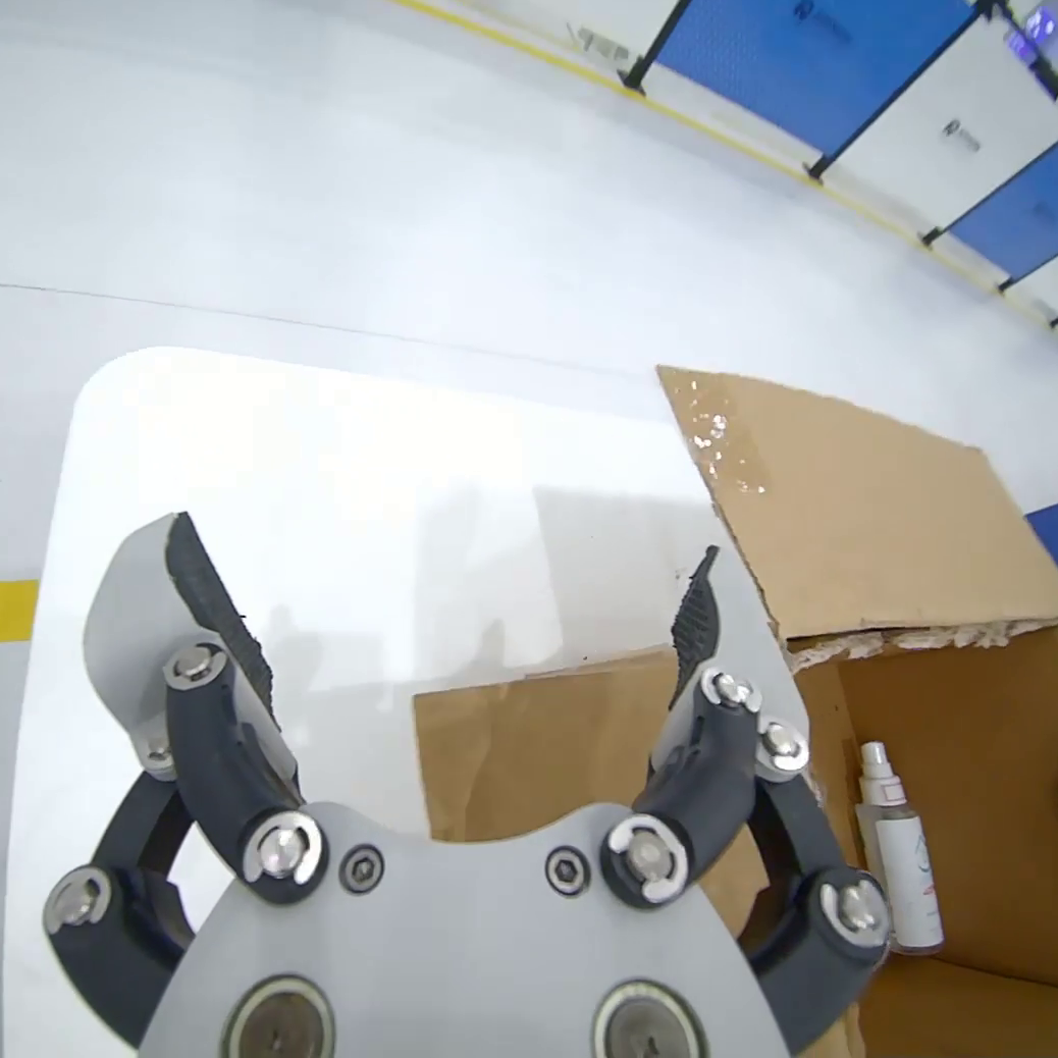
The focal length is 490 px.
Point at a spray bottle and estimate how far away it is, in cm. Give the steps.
Pixel: (893, 847)
Edge pixels: (870, 741), (922, 954)
Size in pixels = sqrt((922 - 870)^2 + (954 - 741)^2) = 219 px
True size ≈ 14.3 cm
Distance = focal length * true size / size in pixels = 490 * 14.3 / 219 = 32.0 cm
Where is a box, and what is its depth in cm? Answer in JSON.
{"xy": [868, 510], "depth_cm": 19.9}
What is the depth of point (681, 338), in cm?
162.8
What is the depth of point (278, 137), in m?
1.28
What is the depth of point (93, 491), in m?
0.23
